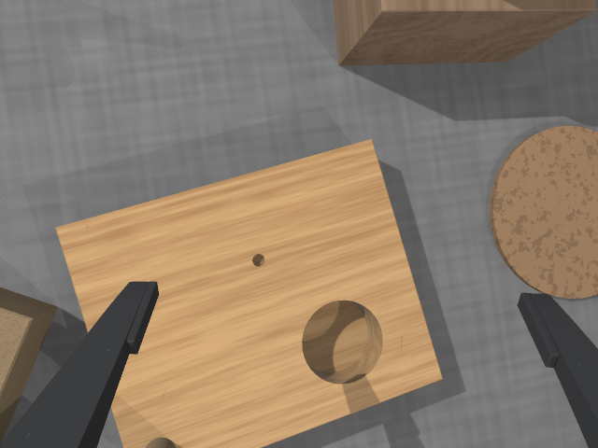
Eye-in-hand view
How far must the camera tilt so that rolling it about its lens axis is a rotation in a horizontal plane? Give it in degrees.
11
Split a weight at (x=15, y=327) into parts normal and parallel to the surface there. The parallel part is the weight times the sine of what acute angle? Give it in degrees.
0
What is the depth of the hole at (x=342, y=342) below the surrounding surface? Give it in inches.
0.9
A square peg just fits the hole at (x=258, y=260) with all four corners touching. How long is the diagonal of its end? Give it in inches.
0.2
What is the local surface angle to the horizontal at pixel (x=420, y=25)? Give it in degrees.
90
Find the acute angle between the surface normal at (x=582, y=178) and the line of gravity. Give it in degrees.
0
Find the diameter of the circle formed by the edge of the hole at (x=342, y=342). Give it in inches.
1.5
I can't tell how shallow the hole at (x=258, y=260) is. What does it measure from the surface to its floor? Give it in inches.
0.2
